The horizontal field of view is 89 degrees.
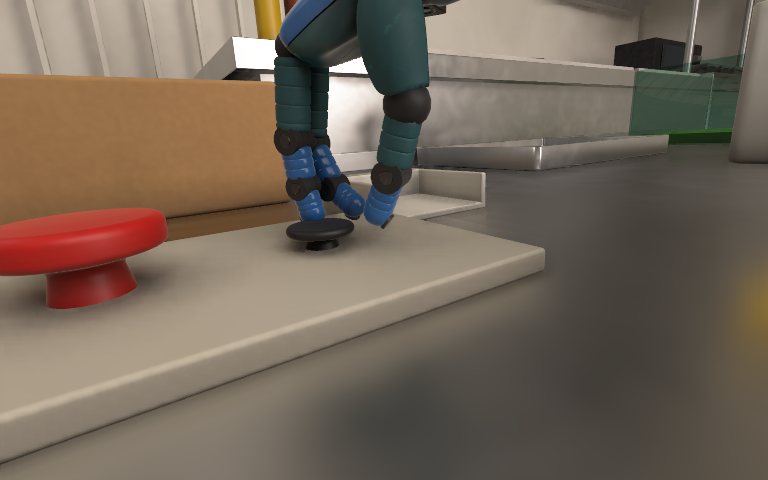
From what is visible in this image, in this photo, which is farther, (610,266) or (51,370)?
(610,266)

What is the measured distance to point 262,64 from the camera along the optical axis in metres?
0.669

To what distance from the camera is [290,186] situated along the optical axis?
0.213m

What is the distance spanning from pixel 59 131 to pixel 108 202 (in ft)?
0.217

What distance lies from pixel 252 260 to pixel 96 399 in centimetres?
9.9

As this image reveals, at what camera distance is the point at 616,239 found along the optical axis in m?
0.233

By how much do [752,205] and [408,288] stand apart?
325 mm

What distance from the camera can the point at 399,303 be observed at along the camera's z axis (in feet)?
0.462

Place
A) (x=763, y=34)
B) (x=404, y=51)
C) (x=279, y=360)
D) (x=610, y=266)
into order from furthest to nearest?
(x=763, y=34) > (x=610, y=266) > (x=404, y=51) > (x=279, y=360)

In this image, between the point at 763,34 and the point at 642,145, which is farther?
the point at 642,145

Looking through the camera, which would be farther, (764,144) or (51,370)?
(764,144)

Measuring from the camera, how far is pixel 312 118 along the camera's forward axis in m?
0.218

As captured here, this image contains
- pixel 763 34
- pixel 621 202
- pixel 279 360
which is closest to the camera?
pixel 279 360

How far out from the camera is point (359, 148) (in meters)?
0.846

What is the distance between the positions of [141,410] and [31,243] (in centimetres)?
6.8

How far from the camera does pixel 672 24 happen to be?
2487mm

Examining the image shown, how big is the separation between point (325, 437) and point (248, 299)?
6.7 centimetres

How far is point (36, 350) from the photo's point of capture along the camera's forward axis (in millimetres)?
113

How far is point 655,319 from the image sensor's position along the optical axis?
13.6cm

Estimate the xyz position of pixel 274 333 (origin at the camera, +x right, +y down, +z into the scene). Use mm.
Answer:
(-33, 28, 117)

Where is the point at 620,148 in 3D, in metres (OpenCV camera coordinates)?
(0.457, -0.177, 0.750)

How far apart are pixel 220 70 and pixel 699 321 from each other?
0.814 meters

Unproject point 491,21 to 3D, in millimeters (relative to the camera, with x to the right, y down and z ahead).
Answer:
(533, -1084, 1927)
